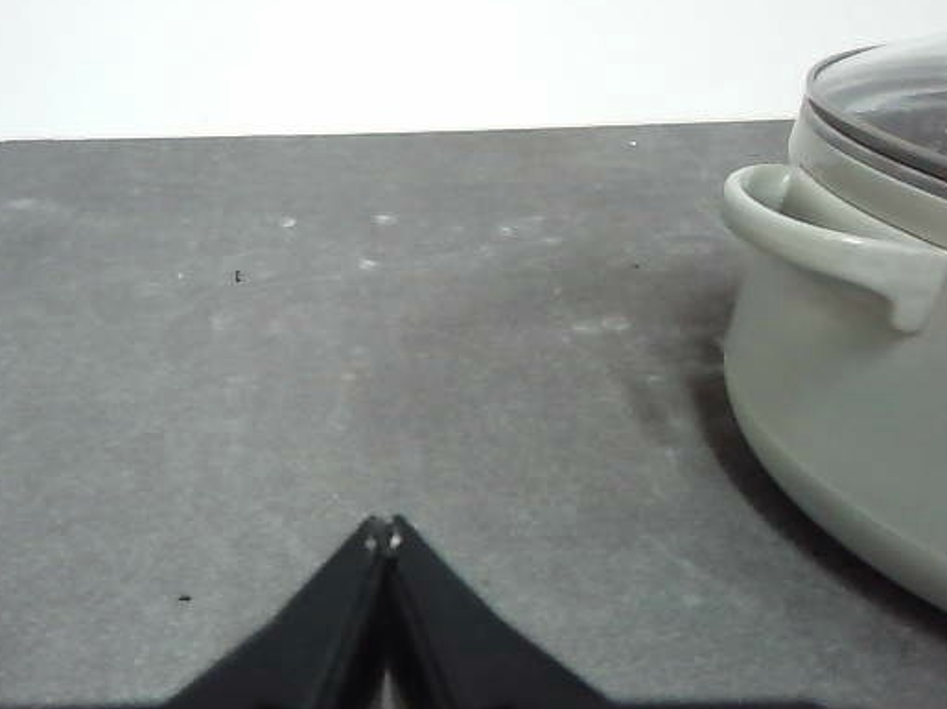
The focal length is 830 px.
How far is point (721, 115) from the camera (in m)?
0.746
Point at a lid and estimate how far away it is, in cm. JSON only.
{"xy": [852, 83], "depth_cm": 30.9}
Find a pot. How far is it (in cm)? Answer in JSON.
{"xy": [842, 337], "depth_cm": 25.2}
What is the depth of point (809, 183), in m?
0.269
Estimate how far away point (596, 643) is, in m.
0.261
